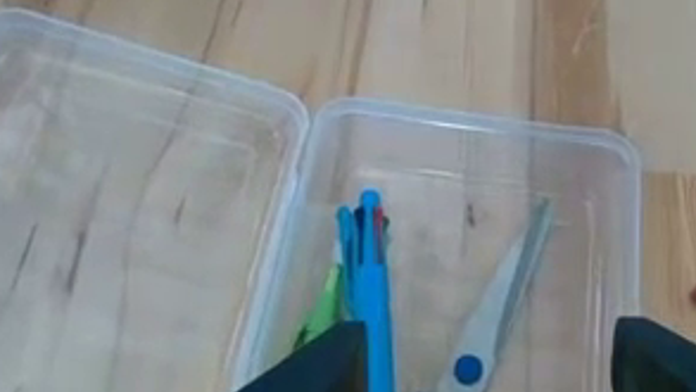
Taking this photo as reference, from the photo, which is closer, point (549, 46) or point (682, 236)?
point (682, 236)

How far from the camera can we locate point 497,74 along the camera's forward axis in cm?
34.7

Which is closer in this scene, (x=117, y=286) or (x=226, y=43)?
(x=117, y=286)

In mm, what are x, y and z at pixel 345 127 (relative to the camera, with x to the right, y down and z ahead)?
(0, -30, 338)

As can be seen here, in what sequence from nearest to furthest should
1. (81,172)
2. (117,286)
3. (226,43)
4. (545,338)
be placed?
(545,338)
(117,286)
(81,172)
(226,43)

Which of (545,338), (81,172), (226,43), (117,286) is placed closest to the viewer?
(545,338)

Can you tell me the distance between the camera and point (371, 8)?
0.37 metres

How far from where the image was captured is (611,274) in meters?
0.29

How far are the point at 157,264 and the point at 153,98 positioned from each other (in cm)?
8.3

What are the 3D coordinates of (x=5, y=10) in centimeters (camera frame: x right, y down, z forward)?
(-16.2, -8.8, 38.7)

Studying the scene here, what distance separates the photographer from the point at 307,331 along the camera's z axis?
28.3cm

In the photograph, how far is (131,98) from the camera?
0.35 meters

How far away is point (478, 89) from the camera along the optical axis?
343mm

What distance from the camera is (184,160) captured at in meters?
0.34

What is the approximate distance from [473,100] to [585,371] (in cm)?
13.0

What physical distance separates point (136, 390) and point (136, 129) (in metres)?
0.12

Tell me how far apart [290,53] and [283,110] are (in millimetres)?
33

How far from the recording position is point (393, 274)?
11.74 inches

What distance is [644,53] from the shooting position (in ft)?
1.14

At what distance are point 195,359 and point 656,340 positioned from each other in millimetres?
221

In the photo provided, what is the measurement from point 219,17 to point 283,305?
0.15 meters

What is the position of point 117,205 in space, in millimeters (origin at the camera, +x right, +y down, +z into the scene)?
(-93, 4, 325)

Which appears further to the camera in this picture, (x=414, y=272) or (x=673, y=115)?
(x=673, y=115)
